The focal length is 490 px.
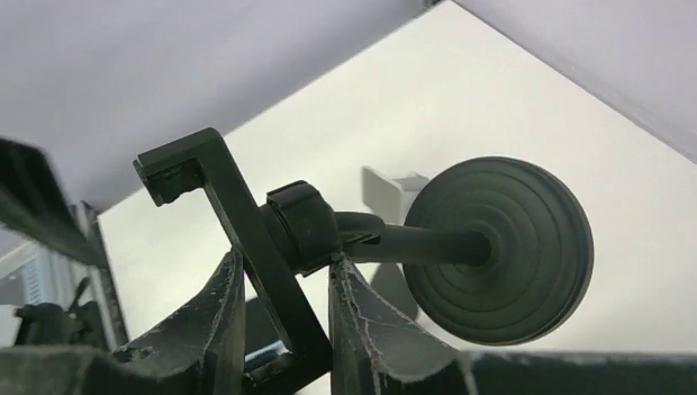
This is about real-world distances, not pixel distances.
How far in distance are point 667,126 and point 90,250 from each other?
2.094 feet

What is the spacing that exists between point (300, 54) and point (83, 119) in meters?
0.373

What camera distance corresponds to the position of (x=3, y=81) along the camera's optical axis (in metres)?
0.616

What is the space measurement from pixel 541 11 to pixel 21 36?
692 mm

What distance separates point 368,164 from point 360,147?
34mm

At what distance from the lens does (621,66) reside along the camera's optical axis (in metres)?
0.625

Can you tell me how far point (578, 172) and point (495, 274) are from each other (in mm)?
391

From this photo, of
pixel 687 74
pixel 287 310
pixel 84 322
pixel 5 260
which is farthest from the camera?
pixel 5 260

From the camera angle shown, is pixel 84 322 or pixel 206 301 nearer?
pixel 206 301

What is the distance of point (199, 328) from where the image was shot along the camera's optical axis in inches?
3.30

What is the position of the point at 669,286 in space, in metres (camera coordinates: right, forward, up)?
(0.323, 0.526, -0.091)

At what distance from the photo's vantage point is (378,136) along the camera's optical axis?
0.721 m

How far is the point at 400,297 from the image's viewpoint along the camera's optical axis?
0.515 metres

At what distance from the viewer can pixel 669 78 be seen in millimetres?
573

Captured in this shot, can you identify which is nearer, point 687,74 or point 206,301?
point 206,301

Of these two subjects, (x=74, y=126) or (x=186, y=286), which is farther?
(x=74, y=126)

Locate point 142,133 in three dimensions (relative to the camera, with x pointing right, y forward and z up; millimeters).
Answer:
(-346, 784, 108)

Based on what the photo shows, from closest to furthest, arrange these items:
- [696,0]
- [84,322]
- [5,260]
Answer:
[696,0] < [84,322] < [5,260]

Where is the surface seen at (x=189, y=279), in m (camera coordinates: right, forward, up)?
(-0.224, 0.662, -0.116)

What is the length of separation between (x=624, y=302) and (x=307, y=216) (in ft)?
1.629

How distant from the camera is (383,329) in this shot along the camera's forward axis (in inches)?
3.40

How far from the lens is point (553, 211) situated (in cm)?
27.7

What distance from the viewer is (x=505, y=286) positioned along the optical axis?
0.284 metres
